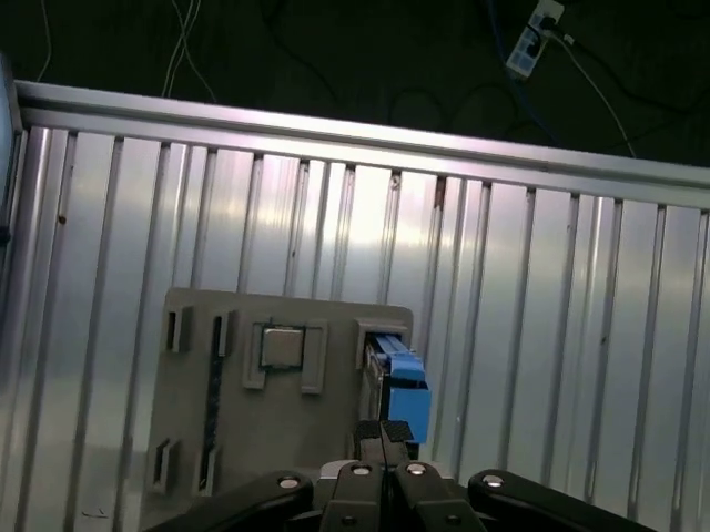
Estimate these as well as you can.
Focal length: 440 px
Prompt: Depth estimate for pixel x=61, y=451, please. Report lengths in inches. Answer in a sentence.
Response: The range from the camera to pixel x=61, y=451 is 14.4 inches.

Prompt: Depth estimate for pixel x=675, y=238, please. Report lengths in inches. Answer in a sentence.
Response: The range from the camera to pixel x=675, y=238 is 15.4 inches.

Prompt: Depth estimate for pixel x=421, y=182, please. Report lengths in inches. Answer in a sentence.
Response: The range from the camera to pixel x=421, y=182 is 15.1 inches.

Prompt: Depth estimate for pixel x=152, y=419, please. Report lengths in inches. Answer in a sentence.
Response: The range from the camera to pixel x=152, y=419 is 14.3 inches.

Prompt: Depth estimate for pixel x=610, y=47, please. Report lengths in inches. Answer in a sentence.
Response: The range from the camera to pixel x=610, y=47 is 49.1 inches.

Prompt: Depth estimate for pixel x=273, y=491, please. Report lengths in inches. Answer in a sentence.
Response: The range from the camera to pixel x=273, y=491 is 4.1 inches.

